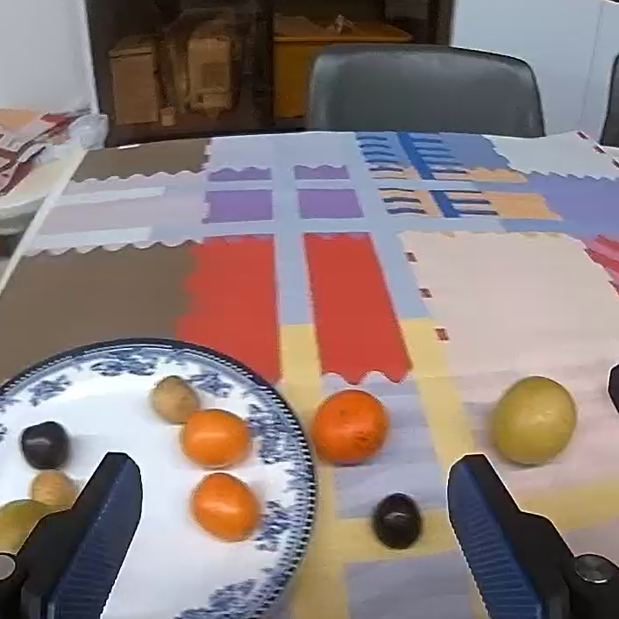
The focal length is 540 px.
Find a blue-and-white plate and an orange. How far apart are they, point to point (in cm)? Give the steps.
Blue-and-white plate: pixel (186, 595), depth: about 22.4 cm
Orange: pixel (346, 430), depth: about 27.3 cm
Difference in the image plane: about 10.5 cm
Depth difference = 27.3 - 22.4 = 4.9 cm
Total distance = sqrt(difference in the image plane^2 + depth difference^2) = sqrt(10.5^2 + 4.9^2) = 11.6 cm
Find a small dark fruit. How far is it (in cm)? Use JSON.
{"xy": [45, 441], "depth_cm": 26.7}
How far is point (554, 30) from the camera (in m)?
1.02
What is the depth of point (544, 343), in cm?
36.4
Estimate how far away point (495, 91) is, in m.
0.70
